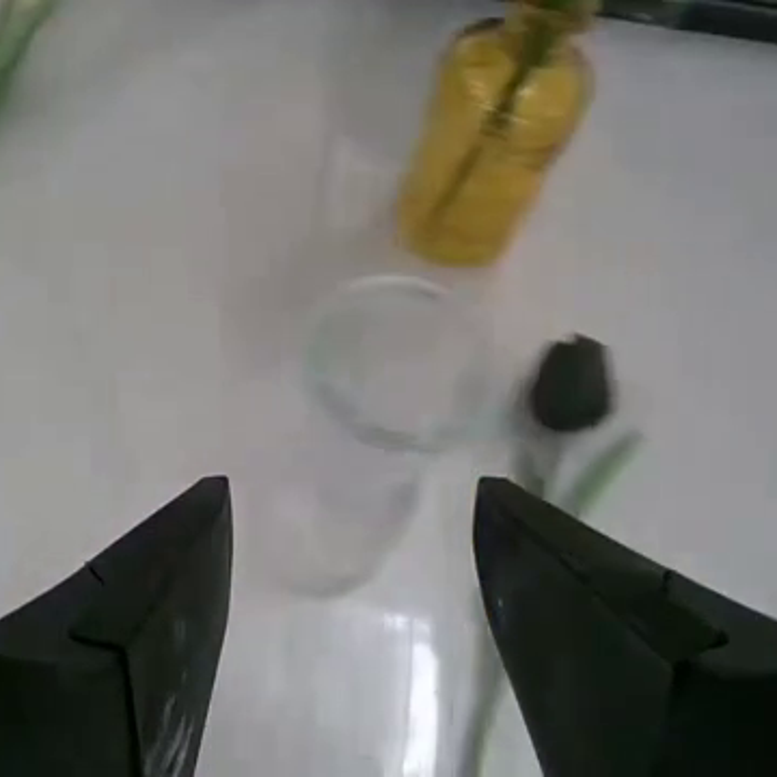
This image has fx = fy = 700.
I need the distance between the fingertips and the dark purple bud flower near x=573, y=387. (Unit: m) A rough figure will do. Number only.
0.22
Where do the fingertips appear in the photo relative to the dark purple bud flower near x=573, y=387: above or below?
below
